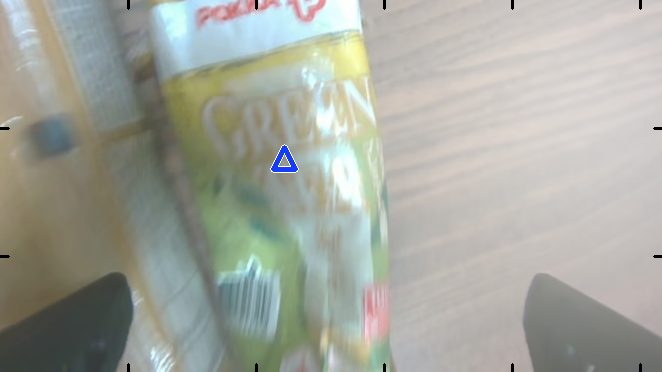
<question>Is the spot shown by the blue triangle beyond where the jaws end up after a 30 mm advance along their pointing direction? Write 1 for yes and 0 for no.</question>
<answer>0</answer>
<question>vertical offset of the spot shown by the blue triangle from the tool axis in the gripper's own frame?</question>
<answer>up 31 mm</answer>
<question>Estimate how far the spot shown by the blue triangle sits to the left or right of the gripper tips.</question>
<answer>left 8 mm</answer>
